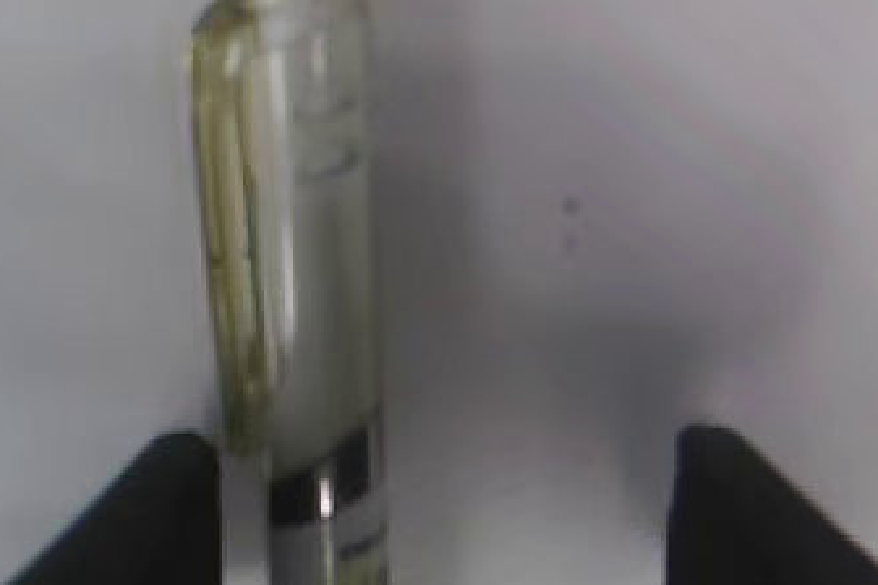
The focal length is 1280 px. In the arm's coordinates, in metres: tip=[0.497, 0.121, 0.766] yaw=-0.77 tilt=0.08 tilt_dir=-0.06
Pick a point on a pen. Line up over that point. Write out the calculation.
Pen: at (296, 387)
Going straight down, the gripper lands at: (442, 494)
Gap right in the image ≈ -0.013 m
Gap up in the image ≈ 0.016 m
Image right, in the arm's axes = (cos(yaw), sin(yaw)) = (cos(-0.77), sin(-0.77)) = (0.718, -0.696)
Image up, in the arm's axes = (-sin(yaw), cos(yaw)) = (0.696, 0.718)
Move = gap right · image right + gap up · image up = -0.013 · (0.718, -0.696) + 0.016 · (0.696, 0.718) = (0.002, 0.021) m
Target = tip + move = (0.497, 0.121) + (0.002, 0.021) = (0.499, 0.142) m
Length of the move = √(0.002² + 0.021²) = 0.021 m
Already lined up (within 0.02 m)? 0.021 ≥ 0.02, so no
